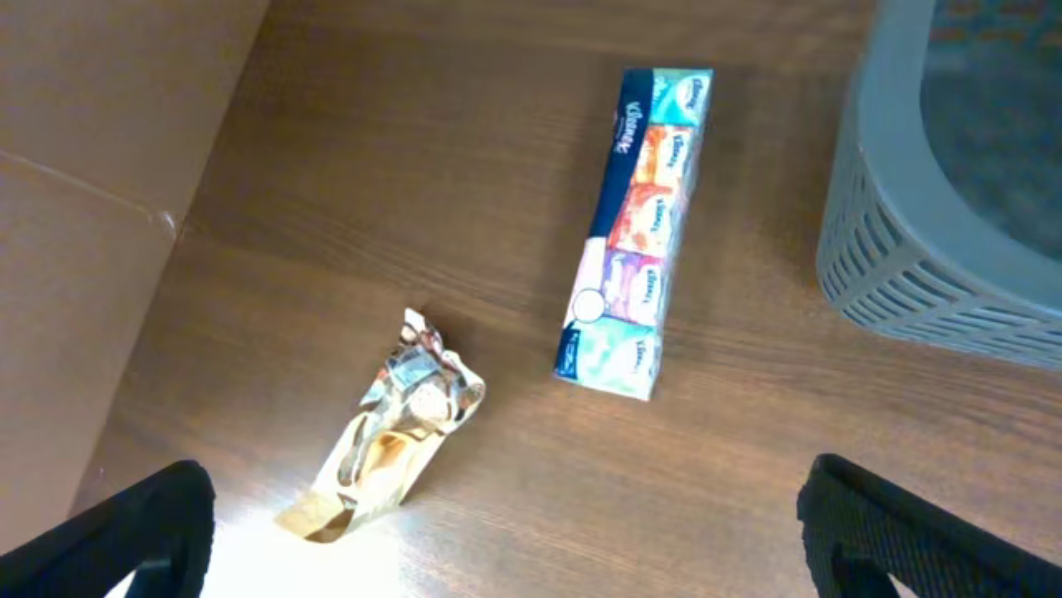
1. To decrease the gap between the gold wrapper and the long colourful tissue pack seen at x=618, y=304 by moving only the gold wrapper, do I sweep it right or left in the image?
Right
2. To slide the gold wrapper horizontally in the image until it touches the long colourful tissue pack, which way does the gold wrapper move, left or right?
Right
